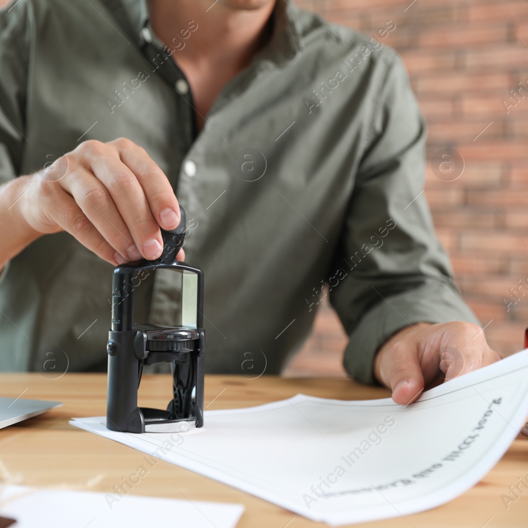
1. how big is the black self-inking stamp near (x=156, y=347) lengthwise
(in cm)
17.2
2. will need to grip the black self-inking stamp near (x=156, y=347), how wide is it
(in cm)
7.4
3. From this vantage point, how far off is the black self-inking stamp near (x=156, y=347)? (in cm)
65.3
